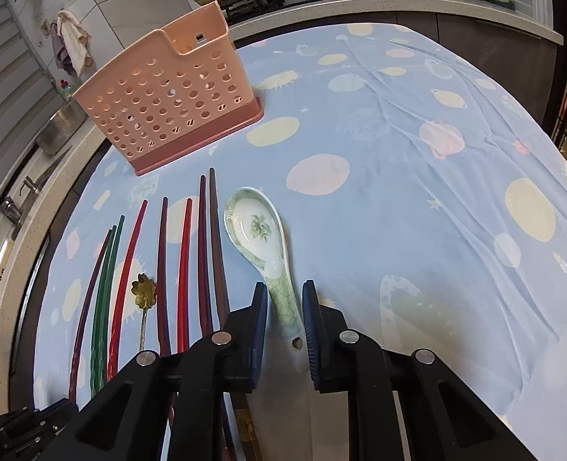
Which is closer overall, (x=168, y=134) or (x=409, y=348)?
(x=409, y=348)

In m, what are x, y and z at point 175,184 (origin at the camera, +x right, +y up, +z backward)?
(-0.112, 0.047, -0.239)

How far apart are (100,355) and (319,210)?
22.2 cm

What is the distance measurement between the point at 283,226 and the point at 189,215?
0.09 metres

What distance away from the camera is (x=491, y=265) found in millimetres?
107

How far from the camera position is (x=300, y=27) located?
19.44 inches

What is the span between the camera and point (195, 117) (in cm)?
23.8

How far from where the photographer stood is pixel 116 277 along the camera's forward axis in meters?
0.20

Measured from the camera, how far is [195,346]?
0.07 m

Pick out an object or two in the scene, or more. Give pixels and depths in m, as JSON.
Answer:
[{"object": "tablecloth", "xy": [425, 199], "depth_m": 0.144}, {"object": "ceramic spoon", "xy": [260, 236], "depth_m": 0.159}]

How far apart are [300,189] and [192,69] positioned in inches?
6.36

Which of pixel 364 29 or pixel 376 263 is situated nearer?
pixel 376 263

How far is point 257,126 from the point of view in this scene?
248mm

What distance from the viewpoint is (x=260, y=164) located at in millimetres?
211

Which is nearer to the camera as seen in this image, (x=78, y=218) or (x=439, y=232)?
(x=439, y=232)

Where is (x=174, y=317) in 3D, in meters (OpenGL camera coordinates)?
(-0.076, -0.061, -0.154)

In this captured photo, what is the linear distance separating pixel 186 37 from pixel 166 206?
19.6 cm

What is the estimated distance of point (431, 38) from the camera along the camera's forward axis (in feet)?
1.45
